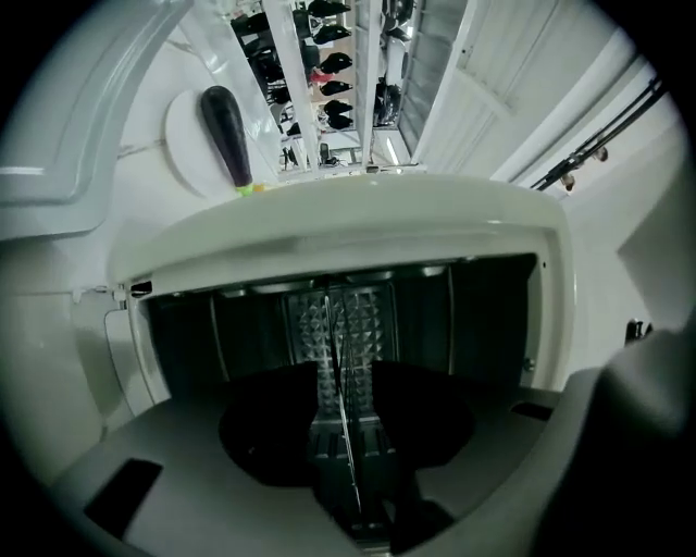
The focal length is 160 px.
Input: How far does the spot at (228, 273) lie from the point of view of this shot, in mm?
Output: 69
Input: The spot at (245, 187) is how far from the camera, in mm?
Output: 194
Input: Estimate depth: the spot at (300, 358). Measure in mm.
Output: 291
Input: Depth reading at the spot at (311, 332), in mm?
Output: 294
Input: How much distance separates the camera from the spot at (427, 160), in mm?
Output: 2554
